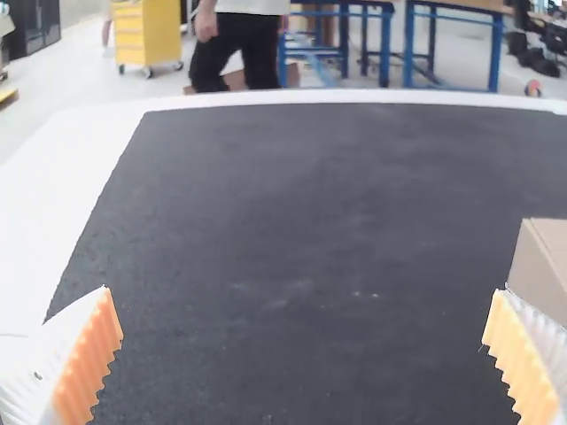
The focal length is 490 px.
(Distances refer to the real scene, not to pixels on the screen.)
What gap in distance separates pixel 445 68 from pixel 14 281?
15.637ft

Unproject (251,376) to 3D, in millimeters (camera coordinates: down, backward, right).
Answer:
(114, -341, -40)

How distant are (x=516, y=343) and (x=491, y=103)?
3.422ft

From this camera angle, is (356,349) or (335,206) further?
(335,206)

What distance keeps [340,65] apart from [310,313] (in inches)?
168.53

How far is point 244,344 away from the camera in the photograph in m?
0.371

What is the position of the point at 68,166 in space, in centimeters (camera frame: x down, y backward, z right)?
(-8.8, -69.6, -38.0)

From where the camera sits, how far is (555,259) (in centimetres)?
31.8

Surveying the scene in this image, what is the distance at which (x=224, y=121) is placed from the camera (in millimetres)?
852

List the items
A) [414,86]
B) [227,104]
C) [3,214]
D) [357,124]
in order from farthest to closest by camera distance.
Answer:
1. [414,86]
2. [227,104]
3. [357,124]
4. [3,214]

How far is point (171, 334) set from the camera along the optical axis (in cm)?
37.7

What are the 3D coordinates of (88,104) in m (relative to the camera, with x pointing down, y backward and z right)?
(-1.007, -3.729, -1.877)

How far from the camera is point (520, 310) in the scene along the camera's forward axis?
113mm

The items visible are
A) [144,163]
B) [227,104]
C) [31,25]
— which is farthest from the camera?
[31,25]

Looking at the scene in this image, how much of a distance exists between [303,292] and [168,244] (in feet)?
0.527

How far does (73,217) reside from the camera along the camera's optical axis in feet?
1.820

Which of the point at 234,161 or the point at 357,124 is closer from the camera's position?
the point at 234,161

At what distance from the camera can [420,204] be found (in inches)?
22.92

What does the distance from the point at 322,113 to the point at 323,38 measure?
453.0cm

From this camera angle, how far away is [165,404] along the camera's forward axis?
0.312m

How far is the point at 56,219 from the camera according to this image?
1.816 ft

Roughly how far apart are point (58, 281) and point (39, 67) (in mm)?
6638

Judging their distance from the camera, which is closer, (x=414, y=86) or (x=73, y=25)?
(x=414, y=86)
